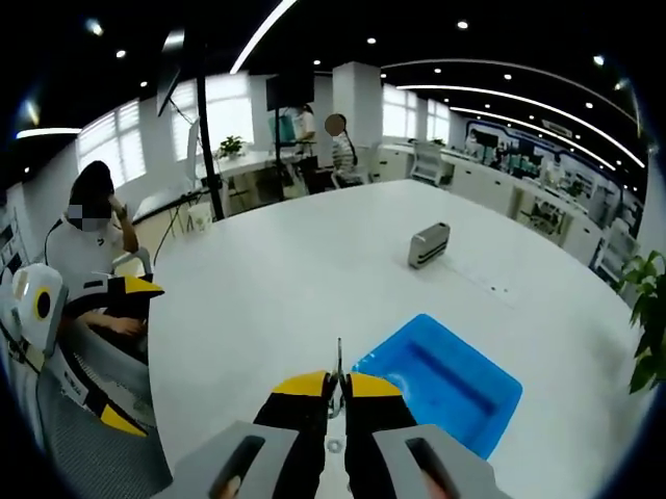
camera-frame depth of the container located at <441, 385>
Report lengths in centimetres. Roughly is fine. Around 21 cm.
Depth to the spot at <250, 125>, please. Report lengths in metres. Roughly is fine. I'd estimate 3.55 m.
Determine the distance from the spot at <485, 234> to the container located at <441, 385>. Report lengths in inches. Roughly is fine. I'd say 21 in.
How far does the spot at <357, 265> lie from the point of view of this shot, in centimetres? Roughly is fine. I'd say 42 cm.
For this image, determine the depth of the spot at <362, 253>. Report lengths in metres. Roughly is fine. The depth is 0.46 m.
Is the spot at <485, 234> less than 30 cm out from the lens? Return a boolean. false
